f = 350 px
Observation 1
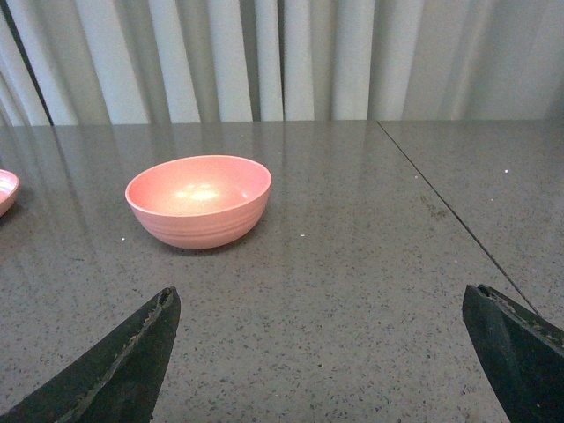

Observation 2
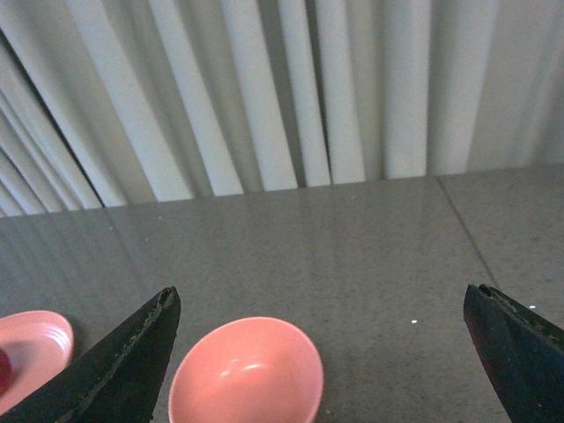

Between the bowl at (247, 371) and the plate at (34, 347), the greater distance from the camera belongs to the plate.
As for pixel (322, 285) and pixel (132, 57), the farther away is pixel (132, 57).
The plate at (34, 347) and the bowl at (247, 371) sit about 11.1 inches from each other.
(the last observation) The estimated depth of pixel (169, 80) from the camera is 23.6 inches.
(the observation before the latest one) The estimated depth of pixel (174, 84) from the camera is 27.1 inches.
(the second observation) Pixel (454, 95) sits 22.1 inches from the camera.
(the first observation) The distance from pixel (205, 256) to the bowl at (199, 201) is 3.7 inches.
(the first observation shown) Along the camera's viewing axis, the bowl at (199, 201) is 15.4 inches out.
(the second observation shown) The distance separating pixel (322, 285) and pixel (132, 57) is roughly 18.4 inches.
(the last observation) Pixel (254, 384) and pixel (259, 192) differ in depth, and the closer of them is pixel (254, 384).
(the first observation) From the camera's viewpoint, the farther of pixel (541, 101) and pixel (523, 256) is pixel (541, 101).
